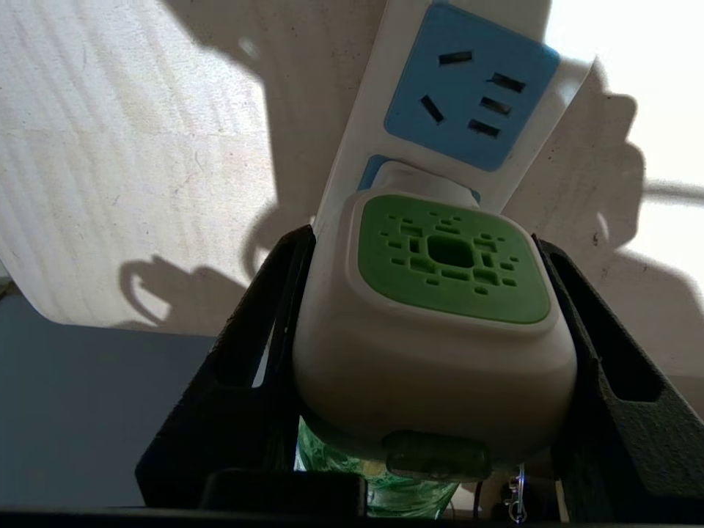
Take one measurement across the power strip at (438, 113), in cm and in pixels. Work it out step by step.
True span ~ 5.0 cm
Edge pixels: (359, 87), (539, 148)
Apparent span = sqrt((539 - 359)**2 + (148 - 87)**2) = 190 px
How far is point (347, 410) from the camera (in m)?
0.074
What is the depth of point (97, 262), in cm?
22.4
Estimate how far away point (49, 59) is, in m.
0.157
